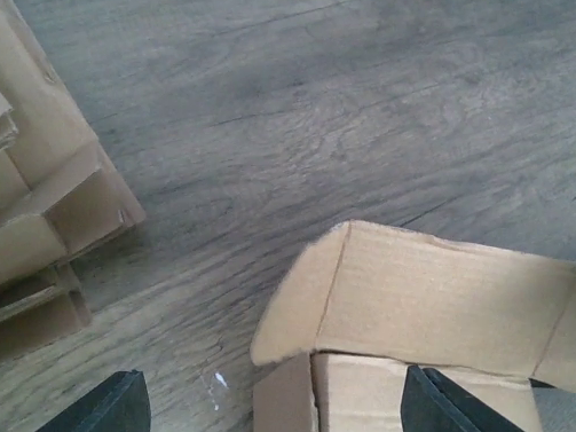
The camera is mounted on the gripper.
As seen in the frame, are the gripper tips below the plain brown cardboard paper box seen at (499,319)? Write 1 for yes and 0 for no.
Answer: 1
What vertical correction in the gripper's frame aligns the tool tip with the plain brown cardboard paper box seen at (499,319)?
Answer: 0.042 m down
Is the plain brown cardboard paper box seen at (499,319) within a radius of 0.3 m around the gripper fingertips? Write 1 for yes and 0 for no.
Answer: 1
